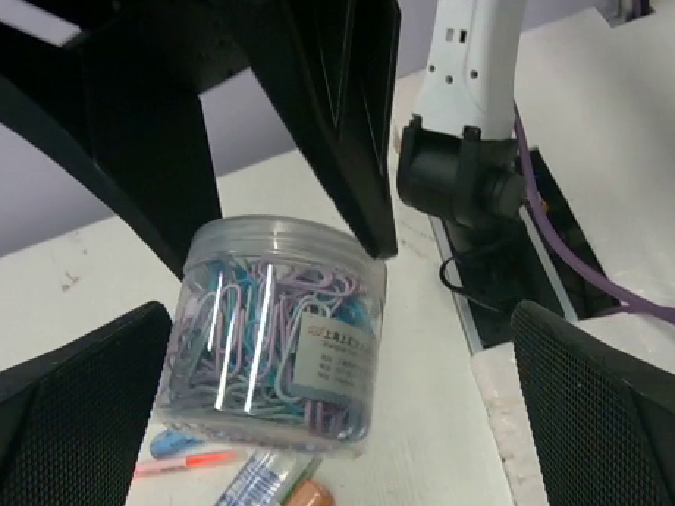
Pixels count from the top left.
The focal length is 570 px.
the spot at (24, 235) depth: 84 cm.
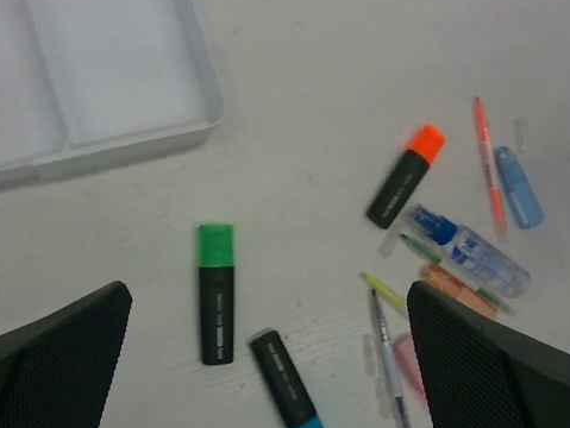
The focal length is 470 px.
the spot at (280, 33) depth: 40 cm.
